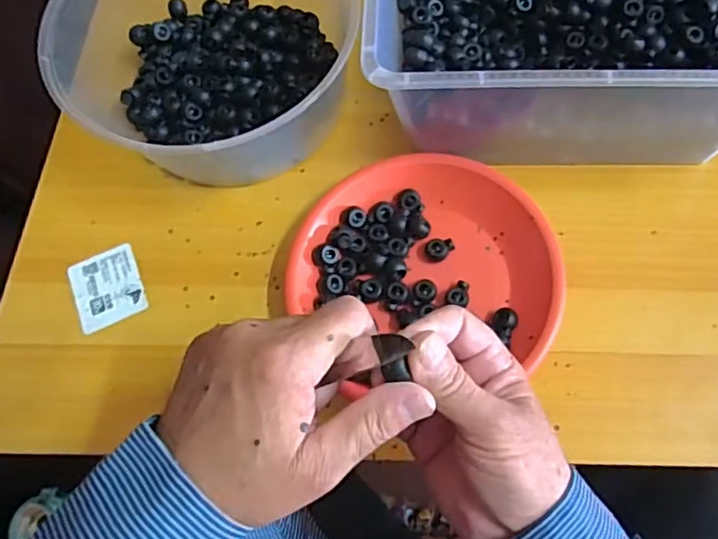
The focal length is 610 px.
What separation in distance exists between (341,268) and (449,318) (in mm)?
155

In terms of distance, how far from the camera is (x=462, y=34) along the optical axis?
18.49 inches

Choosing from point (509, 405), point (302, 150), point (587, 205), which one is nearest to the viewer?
point (509, 405)

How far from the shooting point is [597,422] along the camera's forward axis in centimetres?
41.6

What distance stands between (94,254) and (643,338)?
16.74 inches

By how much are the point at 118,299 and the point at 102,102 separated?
169 millimetres

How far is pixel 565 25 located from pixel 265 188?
279 millimetres

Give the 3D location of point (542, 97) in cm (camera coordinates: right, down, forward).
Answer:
(13.3, -12.5, 41.7)

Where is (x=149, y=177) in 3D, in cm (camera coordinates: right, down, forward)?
(-16.9, -7.8, 51.9)

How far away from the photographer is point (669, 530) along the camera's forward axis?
1.395 feet

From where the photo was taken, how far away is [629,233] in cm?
44.8

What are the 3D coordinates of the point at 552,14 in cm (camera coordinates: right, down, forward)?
(15.4, -20.3, 45.1)

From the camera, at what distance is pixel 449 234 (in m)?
0.47

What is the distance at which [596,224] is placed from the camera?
454 millimetres

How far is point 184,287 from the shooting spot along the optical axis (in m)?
0.49

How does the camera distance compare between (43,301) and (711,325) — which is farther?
(43,301)

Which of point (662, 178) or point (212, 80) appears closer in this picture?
point (662, 178)

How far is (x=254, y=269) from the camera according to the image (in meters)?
0.48

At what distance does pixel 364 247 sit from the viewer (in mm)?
465

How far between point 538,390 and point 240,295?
9.16 inches

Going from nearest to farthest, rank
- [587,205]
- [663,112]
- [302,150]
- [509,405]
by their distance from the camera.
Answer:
[509,405] < [663,112] < [587,205] < [302,150]

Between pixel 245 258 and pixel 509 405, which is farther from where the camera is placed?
pixel 245 258

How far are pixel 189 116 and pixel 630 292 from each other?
1.237ft
